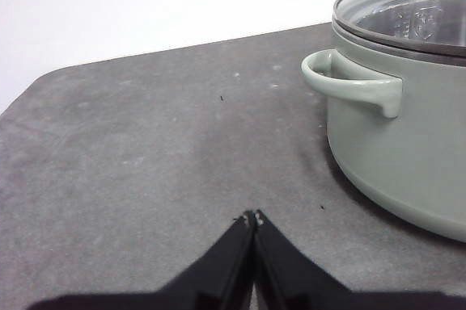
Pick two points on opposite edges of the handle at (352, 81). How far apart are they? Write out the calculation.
True size: about 7.0 cm
Endpoints: (304, 60), (400, 103)
Size in the image = sqrt((400 - 304)^2 + (103 - 60)^2) = 105 px
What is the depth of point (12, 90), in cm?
74.3
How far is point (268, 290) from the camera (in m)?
0.092
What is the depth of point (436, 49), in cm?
19.1
